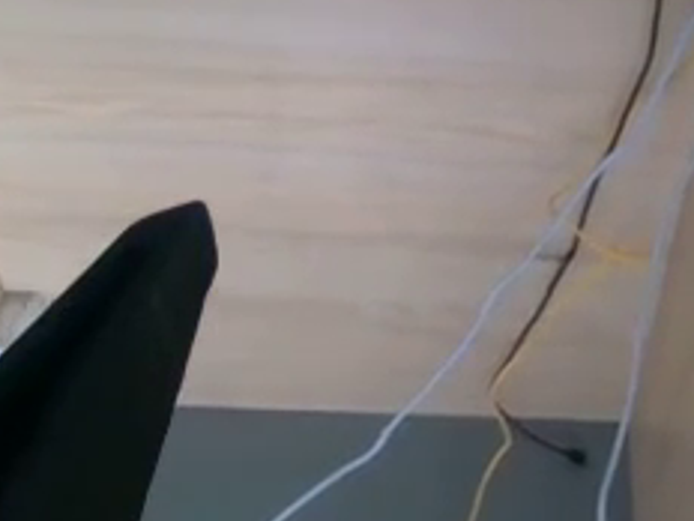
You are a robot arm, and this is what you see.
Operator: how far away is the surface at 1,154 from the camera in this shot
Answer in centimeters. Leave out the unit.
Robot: 106.2
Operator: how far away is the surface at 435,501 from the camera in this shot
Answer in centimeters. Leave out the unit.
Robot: 119.8
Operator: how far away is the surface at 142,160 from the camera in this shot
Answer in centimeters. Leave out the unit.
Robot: 104.0
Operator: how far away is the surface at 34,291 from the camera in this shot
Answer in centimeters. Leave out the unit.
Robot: 121.0
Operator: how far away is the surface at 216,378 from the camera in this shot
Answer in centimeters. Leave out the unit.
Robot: 128.5
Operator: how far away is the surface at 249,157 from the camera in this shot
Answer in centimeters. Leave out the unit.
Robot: 101.8
